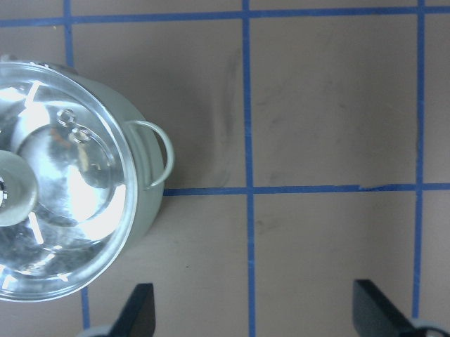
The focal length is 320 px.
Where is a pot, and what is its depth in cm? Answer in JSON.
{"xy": [83, 171], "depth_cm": 41.7}
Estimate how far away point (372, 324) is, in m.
0.125
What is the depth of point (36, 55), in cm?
44.4
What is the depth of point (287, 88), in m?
0.444
